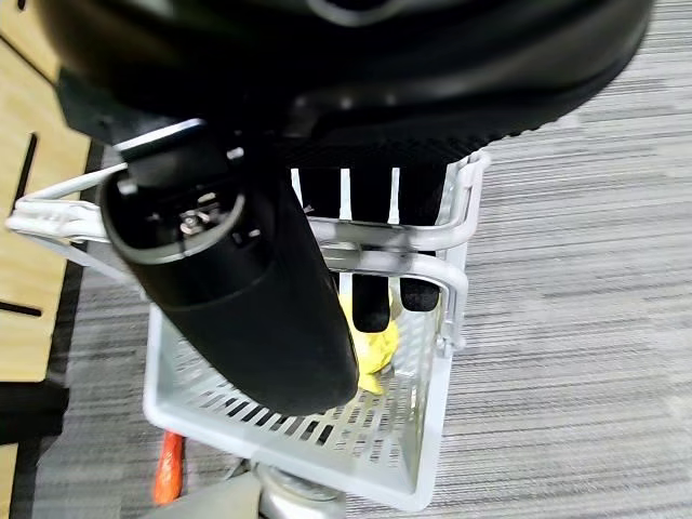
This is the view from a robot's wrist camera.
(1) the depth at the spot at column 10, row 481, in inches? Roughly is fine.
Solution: 20in
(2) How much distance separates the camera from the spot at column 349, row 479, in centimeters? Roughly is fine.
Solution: 27cm
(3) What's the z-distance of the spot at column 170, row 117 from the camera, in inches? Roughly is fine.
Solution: 2in
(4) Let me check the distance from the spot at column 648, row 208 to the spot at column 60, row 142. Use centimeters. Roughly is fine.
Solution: 122cm
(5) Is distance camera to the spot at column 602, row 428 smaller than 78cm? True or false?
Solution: True
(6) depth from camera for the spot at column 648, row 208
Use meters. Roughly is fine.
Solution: 0.68m
